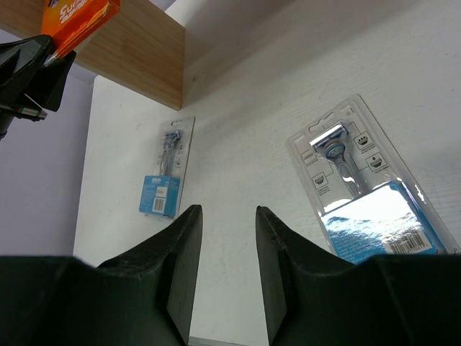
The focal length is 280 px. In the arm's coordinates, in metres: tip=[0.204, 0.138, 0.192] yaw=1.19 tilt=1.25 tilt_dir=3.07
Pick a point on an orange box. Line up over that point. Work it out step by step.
Orange box: at (69, 21)
Spot straight below the gripper: (348, 226)
Gap right in the image ≈ -0.179 m
Gap up in the image ≈ 0.203 m
Image right, in the arm's axes = (cos(yaw), sin(yaw)) = (cos(1.19), sin(1.19)) = (0.372, 0.928)
Image up, in the arm's axes = (-sin(yaw), cos(yaw)) = (-0.928, 0.372)
Move = gap right * image right + gap up * image up = -0.179 * (0.372, 0.928) + 0.203 * (-0.928, 0.372) = (-0.255, -0.091) m
Goal = tip + move = (0.204, 0.138) + (-0.255, -0.091) = (-0.051, 0.047) m
Length of the move = sqrt((-0.255)^2 + (-0.091)^2) = 0.271 m
Lined up before moving (within 0.02 m)? 0.271 >= 0.02, so no
